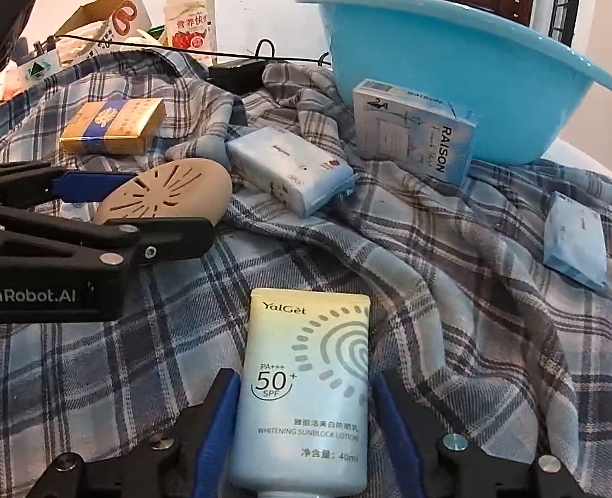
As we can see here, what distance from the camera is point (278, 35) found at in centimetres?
126.5

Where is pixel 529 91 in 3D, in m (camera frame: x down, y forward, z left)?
(-0.113, 0.174, -0.149)

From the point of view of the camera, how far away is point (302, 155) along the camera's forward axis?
0.200 meters

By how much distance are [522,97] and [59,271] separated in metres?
0.264

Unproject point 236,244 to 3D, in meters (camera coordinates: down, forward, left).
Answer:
(-0.003, 0.179, 0.037)

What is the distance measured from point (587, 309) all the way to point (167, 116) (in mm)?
354

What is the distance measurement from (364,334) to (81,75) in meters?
0.434

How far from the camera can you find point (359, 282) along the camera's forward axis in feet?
0.506

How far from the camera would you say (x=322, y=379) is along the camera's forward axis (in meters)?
0.108

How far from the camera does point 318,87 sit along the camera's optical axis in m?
0.326

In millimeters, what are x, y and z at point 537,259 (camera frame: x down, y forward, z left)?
(2, 169, -140)

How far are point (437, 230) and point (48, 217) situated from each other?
188mm

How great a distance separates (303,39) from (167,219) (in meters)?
1.646

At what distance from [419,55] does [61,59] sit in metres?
0.463

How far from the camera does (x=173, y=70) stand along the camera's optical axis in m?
0.338

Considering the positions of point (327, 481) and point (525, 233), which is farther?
point (525, 233)

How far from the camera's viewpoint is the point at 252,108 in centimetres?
32.6

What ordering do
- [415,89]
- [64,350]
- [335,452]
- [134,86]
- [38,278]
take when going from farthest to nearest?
[134,86] → [415,89] → [64,350] → [335,452] → [38,278]

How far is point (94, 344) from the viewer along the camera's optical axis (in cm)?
13.3

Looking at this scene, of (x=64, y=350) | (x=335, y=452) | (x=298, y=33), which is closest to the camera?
(x=335, y=452)

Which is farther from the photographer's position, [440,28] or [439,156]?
[439,156]

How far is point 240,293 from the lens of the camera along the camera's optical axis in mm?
154

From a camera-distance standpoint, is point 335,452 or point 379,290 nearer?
point 335,452
